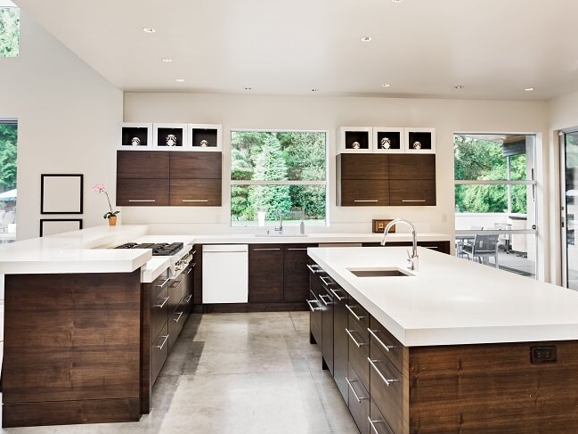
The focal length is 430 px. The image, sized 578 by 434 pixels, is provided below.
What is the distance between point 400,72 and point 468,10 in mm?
1582

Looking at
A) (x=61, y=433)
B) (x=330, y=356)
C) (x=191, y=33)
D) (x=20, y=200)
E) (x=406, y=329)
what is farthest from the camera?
(x=20, y=200)

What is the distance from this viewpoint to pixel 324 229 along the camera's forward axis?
19.3ft

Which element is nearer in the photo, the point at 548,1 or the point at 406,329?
the point at 406,329

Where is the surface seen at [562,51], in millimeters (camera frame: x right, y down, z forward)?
(2665, -1614, 4070)

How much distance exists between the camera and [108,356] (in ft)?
8.26

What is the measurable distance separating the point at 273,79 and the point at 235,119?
3.11 feet

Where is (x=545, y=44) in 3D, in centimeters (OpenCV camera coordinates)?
(238, -160, 388)

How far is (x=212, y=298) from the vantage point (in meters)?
5.21

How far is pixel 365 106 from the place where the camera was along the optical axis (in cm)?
592

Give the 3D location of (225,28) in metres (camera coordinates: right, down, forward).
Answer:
(-0.53, -1.60, 3.62)

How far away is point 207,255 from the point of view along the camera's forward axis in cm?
520

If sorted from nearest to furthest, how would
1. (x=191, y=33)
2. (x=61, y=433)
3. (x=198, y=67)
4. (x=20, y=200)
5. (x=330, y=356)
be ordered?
(x=61, y=433), (x=330, y=356), (x=191, y=33), (x=198, y=67), (x=20, y=200)

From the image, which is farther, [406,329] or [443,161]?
[443,161]

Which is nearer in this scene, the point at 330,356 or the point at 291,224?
the point at 330,356

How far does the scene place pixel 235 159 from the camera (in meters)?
5.89

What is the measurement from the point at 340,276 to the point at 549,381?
120 centimetres

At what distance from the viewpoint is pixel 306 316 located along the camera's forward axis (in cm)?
501

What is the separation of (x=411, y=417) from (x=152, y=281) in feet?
6.06

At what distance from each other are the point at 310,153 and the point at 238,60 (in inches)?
76.5

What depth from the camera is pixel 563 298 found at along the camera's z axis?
185cm

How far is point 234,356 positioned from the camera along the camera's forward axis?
12.2 feet

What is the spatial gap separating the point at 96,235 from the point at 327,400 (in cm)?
241
